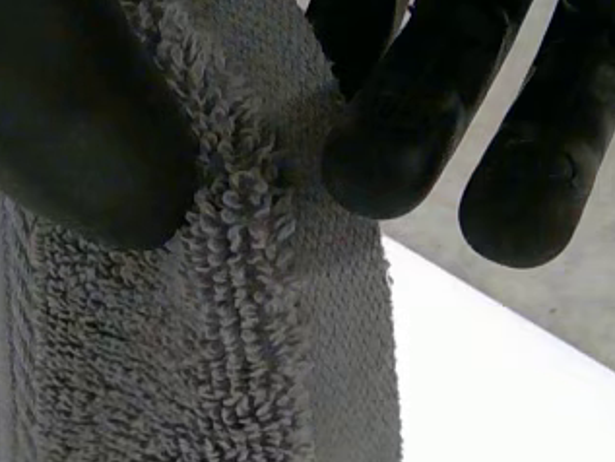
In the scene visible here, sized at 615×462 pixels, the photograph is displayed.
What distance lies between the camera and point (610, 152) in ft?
2.09

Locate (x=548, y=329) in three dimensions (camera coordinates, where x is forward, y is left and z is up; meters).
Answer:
(0.680, -0.212, -0.087)

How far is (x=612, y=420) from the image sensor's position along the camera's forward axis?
1.894 ft

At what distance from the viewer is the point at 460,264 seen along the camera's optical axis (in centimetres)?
69.4

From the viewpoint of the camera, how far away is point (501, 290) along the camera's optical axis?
2.252ft

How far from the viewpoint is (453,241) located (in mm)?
691

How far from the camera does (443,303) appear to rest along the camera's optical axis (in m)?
0.61

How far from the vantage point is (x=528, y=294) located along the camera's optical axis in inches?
26.72

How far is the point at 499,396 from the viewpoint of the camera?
0.54 m

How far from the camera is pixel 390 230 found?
70.6 cm

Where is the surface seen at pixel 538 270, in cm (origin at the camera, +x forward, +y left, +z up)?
(67.3, -20.1, -3.5)
